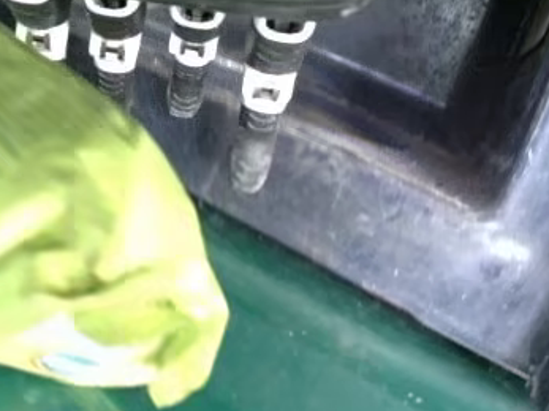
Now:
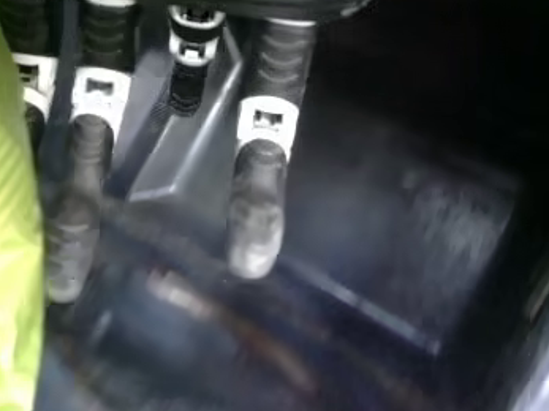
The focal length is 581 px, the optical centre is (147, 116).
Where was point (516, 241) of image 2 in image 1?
[500, 7]
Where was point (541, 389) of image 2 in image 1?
out of view
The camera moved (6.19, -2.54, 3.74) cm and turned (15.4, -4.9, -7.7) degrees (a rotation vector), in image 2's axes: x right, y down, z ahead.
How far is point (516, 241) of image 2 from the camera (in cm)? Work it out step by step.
Match in image 1: (500, 7)
Lens distortion: too large to triangulate
Depth by eye ≈ 33.8 cm
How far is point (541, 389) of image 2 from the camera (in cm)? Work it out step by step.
Match in image 1: out of view, so can't triangulate
Depth by eye ≈ 8.7 cm
